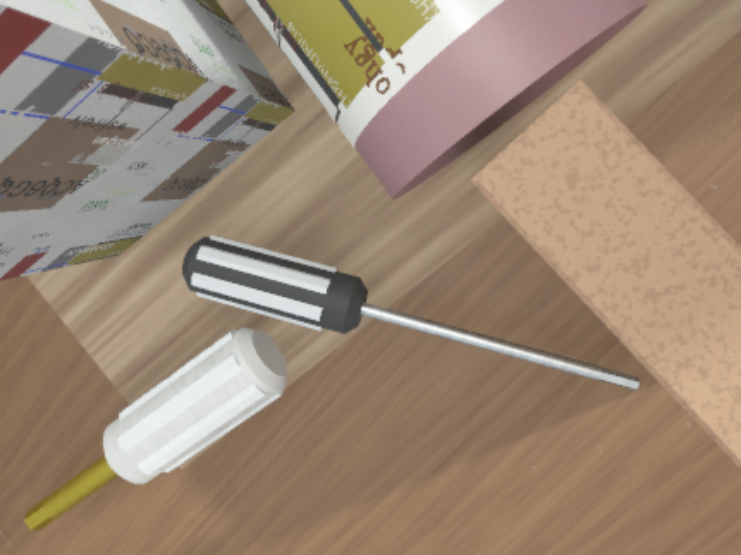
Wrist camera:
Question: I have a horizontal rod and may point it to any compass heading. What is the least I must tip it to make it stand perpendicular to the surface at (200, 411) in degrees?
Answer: 83

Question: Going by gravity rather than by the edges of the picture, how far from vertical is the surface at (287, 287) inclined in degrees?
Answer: 84

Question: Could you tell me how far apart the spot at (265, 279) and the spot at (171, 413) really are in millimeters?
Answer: 49

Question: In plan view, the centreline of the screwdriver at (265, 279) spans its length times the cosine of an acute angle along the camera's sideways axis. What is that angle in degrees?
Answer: 14

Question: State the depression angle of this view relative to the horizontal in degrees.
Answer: 78

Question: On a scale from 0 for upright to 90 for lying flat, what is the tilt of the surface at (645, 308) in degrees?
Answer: 90

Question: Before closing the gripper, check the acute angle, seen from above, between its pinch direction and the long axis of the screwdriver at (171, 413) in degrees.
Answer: 38

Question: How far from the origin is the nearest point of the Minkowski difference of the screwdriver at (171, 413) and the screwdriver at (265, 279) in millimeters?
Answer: 6

